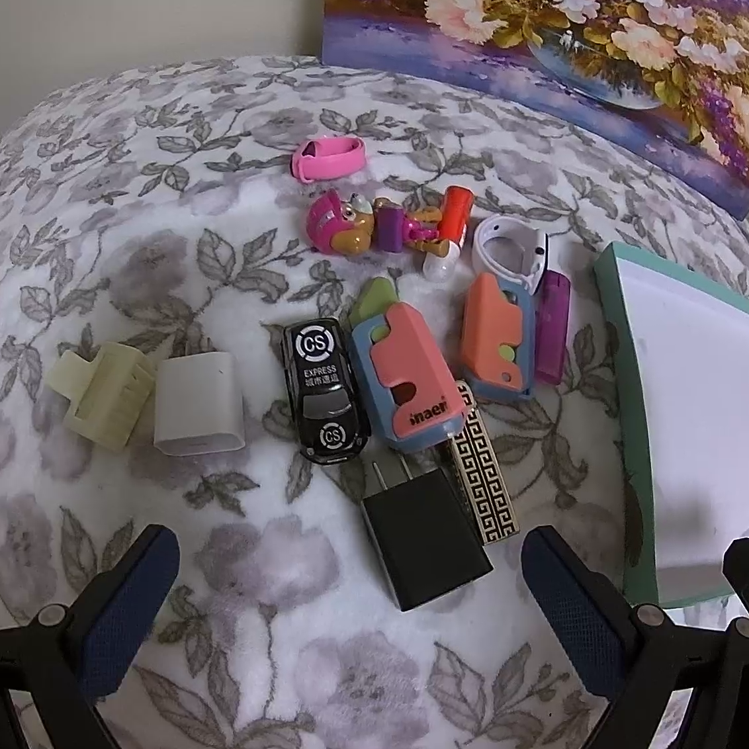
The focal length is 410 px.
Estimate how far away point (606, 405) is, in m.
0.207
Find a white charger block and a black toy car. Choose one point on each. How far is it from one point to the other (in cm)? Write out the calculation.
White charger block: at (196, 389), depth ≈ 17.7 cm
Black toy car: at (333, 425), depth ≈ 18.2 cm
Offset across the image ≈ 6.5 cm
Depth offset = 18.2 − 17.7 = 0.5 cm
Straight-line distance = √(offset across the image² + depth offset²) = √(6.5² + 0.5²) = 6.5 cm
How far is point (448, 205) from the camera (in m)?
0.226
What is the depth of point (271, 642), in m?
0.162
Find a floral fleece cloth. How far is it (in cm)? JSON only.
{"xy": [137, 212], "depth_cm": 25.0}
